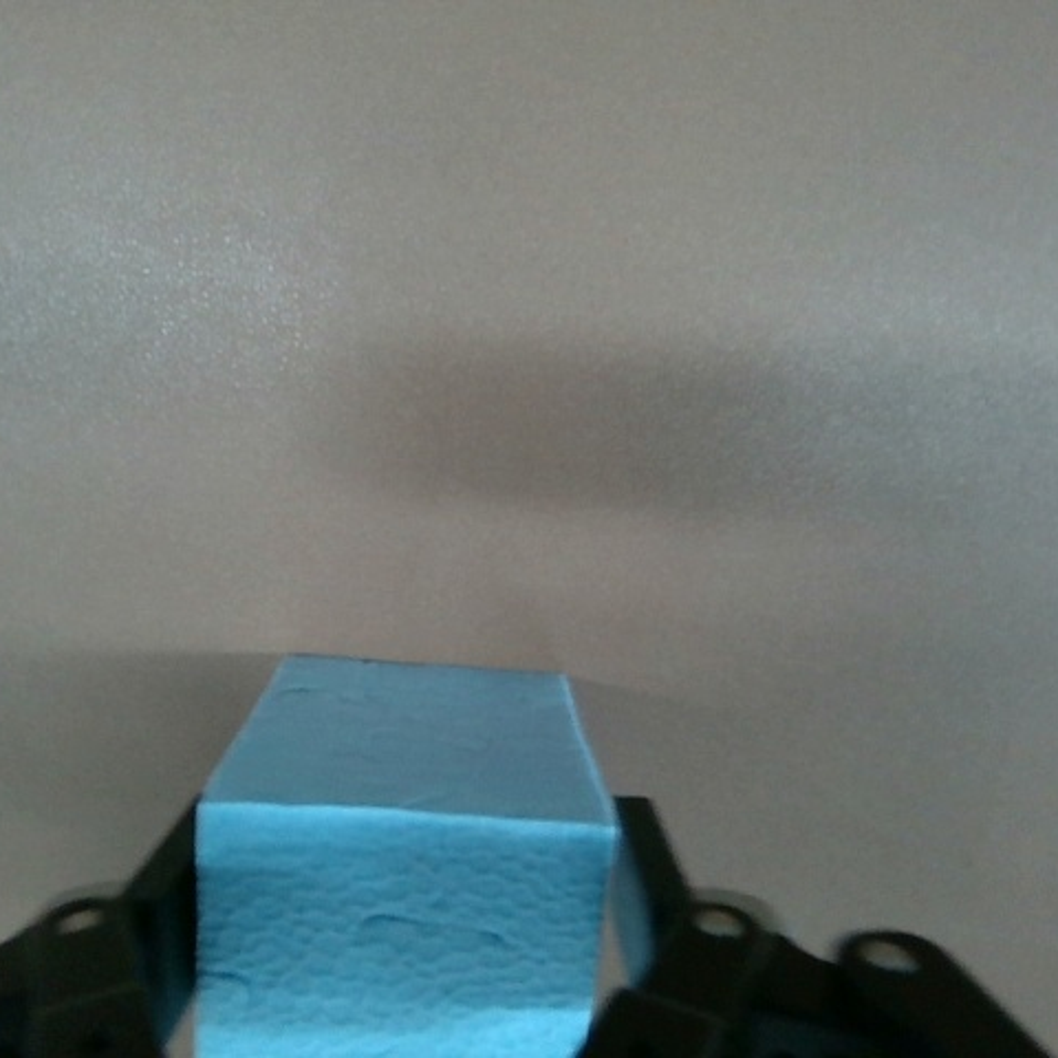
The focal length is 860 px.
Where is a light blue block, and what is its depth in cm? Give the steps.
Pixel: (408, 821)
Opposite edges: (197, 857), (613, 857)
Apparent size = 613 - 197 = 416 px
Real size ≈ 6.0 cm
Depth = focal length * real size / apparent size = 860 * 6.0 / 416 = 12.4 cm
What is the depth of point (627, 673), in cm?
18.1
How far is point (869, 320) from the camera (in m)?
0.166
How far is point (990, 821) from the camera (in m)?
0.191
